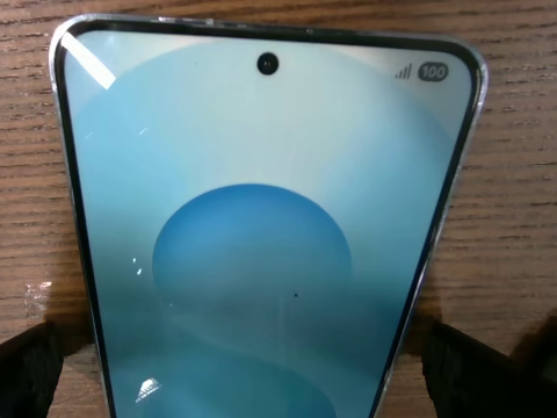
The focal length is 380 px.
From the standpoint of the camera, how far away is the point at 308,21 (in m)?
0.066

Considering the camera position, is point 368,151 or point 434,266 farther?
point 434,266

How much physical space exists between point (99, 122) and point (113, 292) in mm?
38

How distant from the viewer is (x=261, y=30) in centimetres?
6.1

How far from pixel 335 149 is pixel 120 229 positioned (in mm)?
45

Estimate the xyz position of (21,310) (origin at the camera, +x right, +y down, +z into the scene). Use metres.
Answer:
(-0.065, 0.026, 0.089)

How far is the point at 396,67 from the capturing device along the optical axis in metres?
0.063

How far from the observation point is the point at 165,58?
0.195 feet

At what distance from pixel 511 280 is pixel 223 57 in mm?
84

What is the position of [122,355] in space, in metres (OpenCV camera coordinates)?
(-0.038, 0.036, 0.088)

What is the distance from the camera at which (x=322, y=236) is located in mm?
77

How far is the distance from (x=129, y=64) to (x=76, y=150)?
0.063 ft

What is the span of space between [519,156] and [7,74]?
10.2cm

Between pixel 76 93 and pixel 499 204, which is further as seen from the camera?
pixel 499 204

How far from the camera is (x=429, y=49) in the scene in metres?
0.063

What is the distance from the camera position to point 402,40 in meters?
0.063

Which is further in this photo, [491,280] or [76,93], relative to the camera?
[491,280]

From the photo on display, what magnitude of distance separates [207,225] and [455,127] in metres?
0.049

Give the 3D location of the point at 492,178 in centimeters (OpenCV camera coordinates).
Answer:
(4.5, -0.6, 8.3)

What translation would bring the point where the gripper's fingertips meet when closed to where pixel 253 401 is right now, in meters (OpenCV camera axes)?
(0.003, 0.016, 0.002)

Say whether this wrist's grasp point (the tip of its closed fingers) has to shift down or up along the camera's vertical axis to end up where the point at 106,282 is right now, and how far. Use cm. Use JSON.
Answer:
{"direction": "up", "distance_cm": 1.8}

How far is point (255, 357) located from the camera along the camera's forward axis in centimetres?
9.0

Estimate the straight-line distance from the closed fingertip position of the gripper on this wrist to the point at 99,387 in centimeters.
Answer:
4.5

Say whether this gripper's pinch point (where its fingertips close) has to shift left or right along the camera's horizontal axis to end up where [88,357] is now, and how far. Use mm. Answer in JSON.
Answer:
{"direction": "left", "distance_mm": 42}

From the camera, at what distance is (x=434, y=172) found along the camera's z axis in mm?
72
